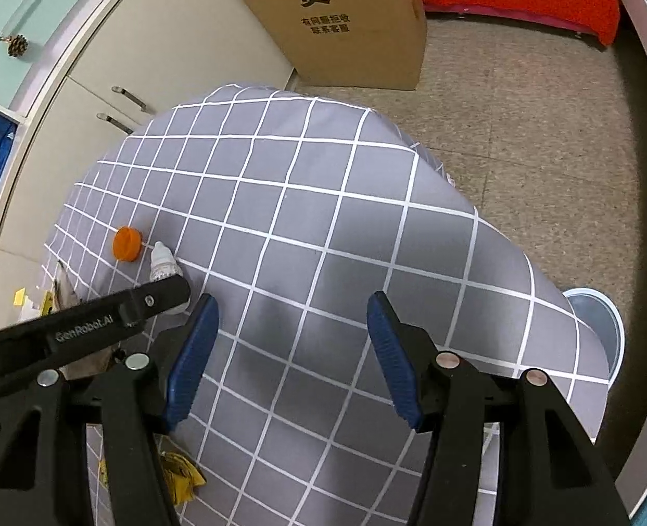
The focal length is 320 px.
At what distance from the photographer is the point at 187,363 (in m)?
0.08

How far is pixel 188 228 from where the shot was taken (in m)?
0.22

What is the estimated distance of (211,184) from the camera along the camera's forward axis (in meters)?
0.22

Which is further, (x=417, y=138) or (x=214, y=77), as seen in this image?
(x=417, y=138)

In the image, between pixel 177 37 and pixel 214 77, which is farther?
pixel 214 77

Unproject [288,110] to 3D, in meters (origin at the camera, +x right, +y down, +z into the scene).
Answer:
(-0.023, -0.106, 0.205)

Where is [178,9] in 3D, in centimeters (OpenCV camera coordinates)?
(-35.2, -62.4, 55.1)

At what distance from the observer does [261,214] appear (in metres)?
0.20

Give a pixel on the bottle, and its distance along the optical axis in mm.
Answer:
(164,264), 198 mm

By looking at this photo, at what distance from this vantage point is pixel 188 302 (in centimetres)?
19.6

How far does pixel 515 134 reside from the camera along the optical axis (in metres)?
0.79

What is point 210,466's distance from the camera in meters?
0.18

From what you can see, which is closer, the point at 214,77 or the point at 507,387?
the point at 507,387

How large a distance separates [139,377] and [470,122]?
1036 mm

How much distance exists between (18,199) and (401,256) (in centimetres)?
67.9

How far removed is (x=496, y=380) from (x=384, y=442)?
0.09 meters

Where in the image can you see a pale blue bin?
(598, 313)

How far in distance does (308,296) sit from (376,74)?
99.5 cm

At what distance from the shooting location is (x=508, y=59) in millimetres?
819
